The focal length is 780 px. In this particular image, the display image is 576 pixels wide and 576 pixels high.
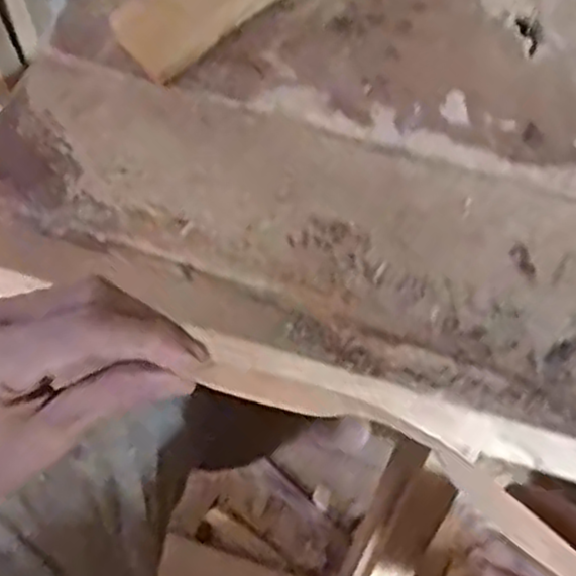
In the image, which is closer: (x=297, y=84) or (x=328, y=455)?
(x=297, y=84)

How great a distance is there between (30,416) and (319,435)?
794 millimetres

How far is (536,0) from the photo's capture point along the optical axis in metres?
0.555

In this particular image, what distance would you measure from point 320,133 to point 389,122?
1.79 inches

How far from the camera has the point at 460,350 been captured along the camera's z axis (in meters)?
0.446

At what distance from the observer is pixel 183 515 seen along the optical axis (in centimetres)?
112.6

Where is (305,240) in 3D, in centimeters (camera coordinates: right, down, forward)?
(1.0, -2.8, 46.3)

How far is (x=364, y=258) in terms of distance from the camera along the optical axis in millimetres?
460

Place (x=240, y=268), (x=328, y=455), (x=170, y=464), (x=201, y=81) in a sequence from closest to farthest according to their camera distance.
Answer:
(x=240, y=268)
(x=201, y=81)
(x=170, y=464)
(x=328, y=455)

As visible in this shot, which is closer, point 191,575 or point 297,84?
point 297,84

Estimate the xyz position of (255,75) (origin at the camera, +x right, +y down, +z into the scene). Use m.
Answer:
(-0.021, -0.141, 0.509)

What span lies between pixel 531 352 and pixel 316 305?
0.122m

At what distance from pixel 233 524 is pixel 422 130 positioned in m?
0.792

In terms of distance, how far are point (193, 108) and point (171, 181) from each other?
5.7 cm

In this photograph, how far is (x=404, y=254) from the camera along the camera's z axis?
463 mm

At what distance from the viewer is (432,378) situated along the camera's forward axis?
66.3 cm

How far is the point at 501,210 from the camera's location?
47.9cm

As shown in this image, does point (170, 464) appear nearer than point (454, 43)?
No

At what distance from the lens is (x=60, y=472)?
1.973 ft

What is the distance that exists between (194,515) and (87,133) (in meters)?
0.770

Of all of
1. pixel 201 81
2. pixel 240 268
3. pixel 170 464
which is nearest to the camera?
pixel 240 268

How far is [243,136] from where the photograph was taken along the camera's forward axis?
0.492 m

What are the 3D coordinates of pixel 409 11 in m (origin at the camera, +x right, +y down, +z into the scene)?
(0.085, -0.194, 0.544)
